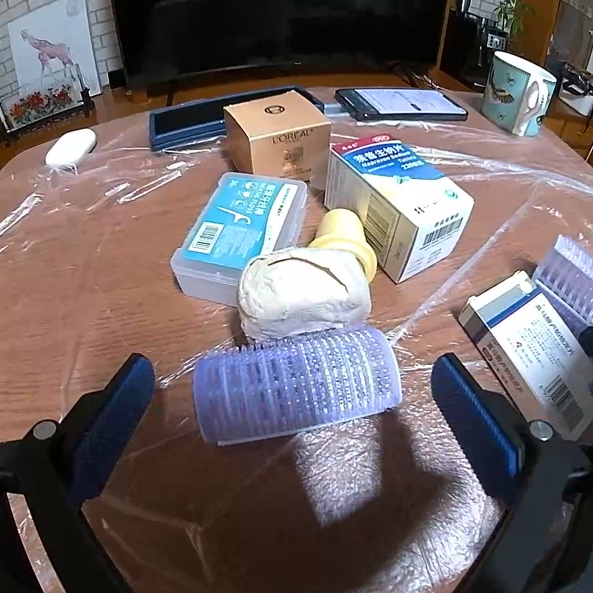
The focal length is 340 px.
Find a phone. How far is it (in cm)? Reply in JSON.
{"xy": [400, 104], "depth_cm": 32.2}
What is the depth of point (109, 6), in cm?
98.4
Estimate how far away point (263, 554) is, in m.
0.099
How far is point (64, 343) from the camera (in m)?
0.156
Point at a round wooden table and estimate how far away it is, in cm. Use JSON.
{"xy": [71, 293], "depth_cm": 17.7}
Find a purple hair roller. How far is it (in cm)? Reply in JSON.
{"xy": [297, 382], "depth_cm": 10.9}
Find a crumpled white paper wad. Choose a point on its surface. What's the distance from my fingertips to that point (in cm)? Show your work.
Where the fingertips would meet: at (290, 356), depth: about 13.1 cm
Crumpled white paper wad: at (302, 293), depth: about 12.0 cm
Forward = object depth - fingertip depth = 12.0 - 13.1 = -1.1 cm
Right of the fingertips: about 0.4 cm
Down from the fingertips: about -2.5 cm
Total distance = sqrt(forward^2 + right^2 + down^2) = sqrt((-1.1)^2 + 0.4^2 + (-2.5)^2) = 2.8 cm
